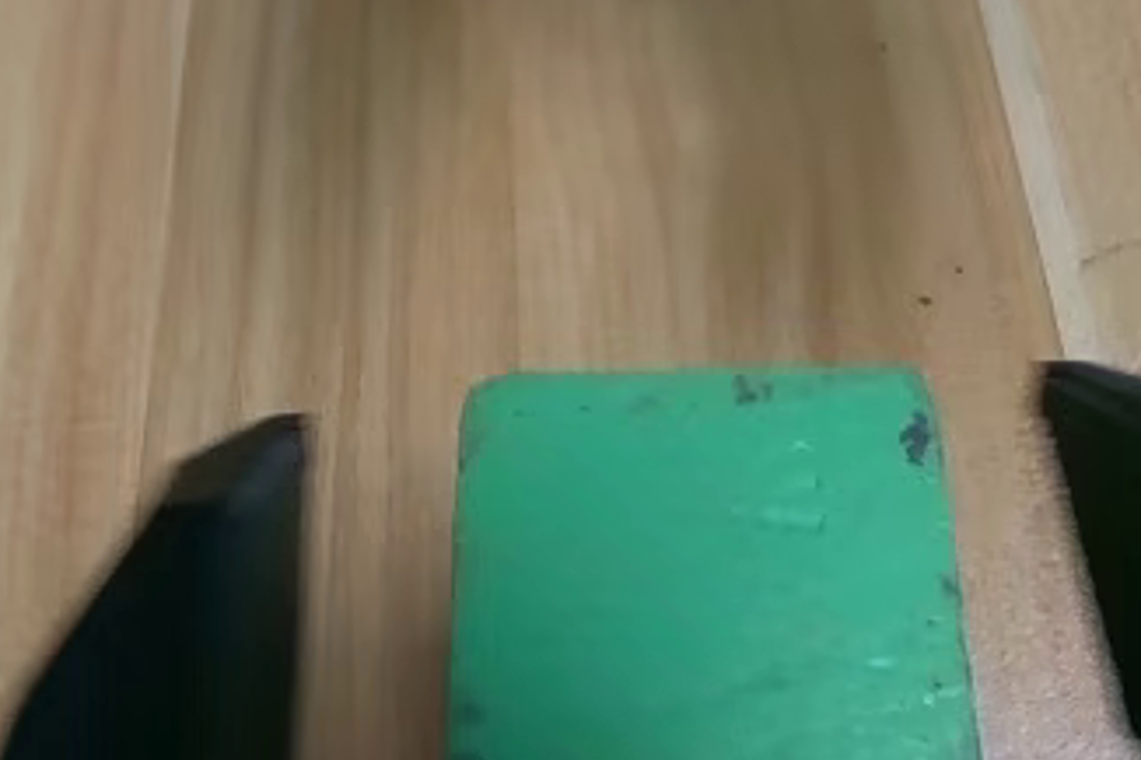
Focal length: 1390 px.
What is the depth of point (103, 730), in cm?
8.1
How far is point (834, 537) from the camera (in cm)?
11.9
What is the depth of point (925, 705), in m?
0.112
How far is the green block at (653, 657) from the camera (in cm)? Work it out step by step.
Physical span ≈ 4.3 cm
Opposite edges: (450, 671), (963, 637)
Span in the image = sqrt((963 - 450)^2 + (671 - 637)^2) = 514 px
Depth = focal length * physical span / span in the image = 1390 * 4.3 / 514 = 11.6 cm
